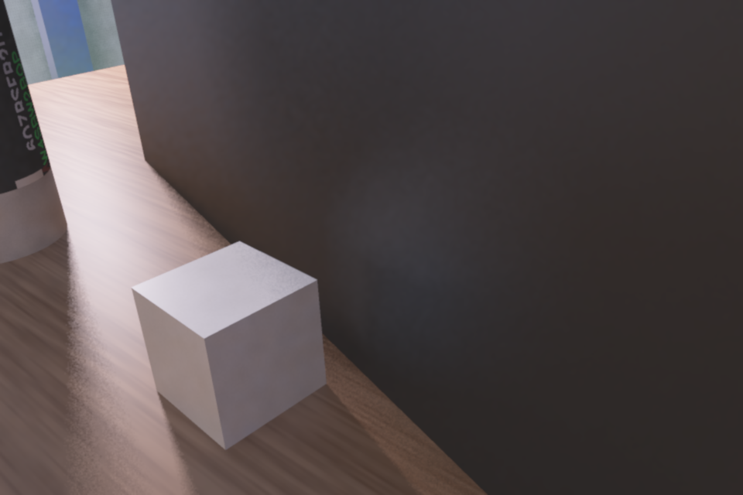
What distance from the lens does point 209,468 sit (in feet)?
0.74

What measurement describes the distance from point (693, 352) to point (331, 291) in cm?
16.6

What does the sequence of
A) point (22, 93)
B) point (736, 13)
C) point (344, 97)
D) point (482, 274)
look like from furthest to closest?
1. point (22, 93)
2. point (344, 97)
3. point (482, 274)
4. point (736, 13)

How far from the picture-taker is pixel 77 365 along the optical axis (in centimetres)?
28.1

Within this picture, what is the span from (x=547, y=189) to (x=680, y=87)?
4.0cm

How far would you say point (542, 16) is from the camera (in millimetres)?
136

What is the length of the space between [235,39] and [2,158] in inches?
6.39

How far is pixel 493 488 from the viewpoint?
0.21m

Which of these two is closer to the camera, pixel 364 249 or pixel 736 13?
pixel 736 13

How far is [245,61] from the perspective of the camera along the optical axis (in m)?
0.28

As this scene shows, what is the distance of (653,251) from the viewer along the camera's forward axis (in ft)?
0.42

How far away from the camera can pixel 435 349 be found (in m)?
0.21

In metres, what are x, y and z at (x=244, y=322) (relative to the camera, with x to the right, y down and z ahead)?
(-0.043, 0.026, 0.221)

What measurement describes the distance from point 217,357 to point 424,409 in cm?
7.5

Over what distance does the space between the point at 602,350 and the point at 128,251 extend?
30.0 cm

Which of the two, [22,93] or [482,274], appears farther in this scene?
[22,93]

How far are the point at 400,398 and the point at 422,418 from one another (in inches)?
0.56

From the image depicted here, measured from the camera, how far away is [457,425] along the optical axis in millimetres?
215

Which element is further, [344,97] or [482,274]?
[344,97]

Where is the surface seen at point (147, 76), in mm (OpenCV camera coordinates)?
(-151, -115, 435)

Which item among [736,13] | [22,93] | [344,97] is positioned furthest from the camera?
[22,93]

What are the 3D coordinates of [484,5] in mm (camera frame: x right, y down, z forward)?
(26, -56, 150)

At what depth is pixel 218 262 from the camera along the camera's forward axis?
0.841 ft
